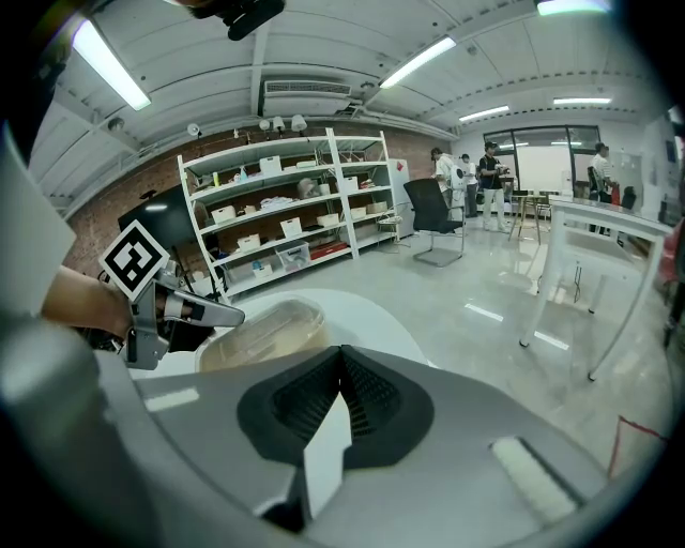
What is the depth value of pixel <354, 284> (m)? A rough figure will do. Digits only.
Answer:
1.7
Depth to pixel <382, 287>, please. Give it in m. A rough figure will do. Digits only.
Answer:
1.5
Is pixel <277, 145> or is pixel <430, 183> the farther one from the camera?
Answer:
pixel <277, 145>
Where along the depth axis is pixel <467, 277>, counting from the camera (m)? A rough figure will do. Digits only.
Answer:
1.3
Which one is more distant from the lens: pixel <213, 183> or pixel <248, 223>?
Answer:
pixel <248, 223>
